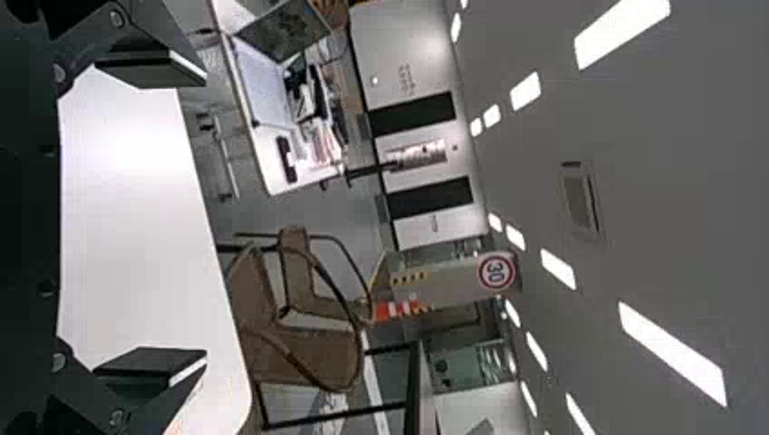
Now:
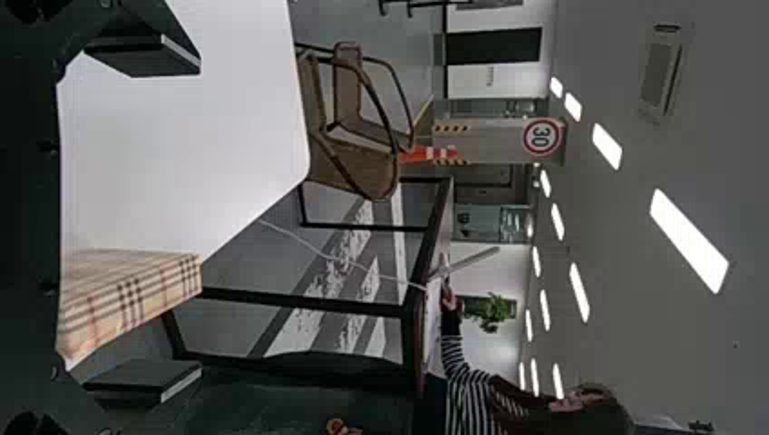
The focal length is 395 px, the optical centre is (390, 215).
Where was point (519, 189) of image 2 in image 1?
[489, 323]
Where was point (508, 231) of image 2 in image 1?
[491, 370]
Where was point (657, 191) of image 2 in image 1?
[621, 304]
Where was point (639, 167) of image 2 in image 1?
[596, 284]
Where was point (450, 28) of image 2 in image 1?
[389, 189]
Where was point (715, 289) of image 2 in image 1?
[722, 402]
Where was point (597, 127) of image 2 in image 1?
[543, 252]
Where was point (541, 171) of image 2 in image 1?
[505, 302]
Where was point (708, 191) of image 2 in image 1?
[667, 298]
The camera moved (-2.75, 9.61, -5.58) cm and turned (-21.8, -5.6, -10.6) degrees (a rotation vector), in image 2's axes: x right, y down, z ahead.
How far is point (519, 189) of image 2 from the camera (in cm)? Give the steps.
Match in image 1: (489, 323)
Lens distortion: small
Corrected for the turn = (489, 323) rotated by (21.8, 5.6, 10.6) degrees = (519, 191)
Disparity in y = 191 - 189 = 2 px, too small to triangulate
Depth by eye ≈ 905.0 cm
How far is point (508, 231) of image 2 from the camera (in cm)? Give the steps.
Match in image 1: (491, 370)
Lens distortion: small
Corrected for the turn = (491, 370) rotated by (21.8, 5.6, 10.6) degrees = (508, 233)
Disparity in y = 233 - 231 = 2 px, too small to triangulate
Depth by eye ≈ 917.6 cm
